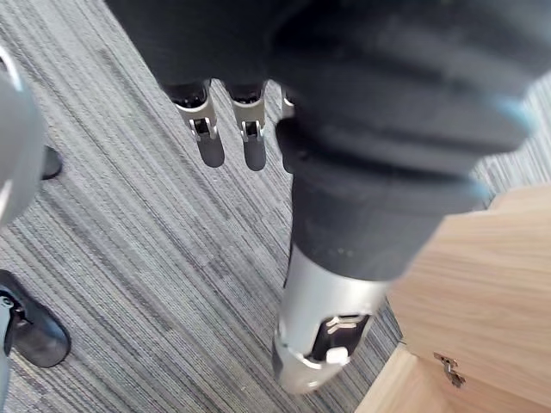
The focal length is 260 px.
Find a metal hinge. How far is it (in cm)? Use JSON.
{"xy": [456, 379], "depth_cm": 68.3}
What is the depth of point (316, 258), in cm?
8.0
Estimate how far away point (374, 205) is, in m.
0.064
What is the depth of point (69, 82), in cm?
49.5
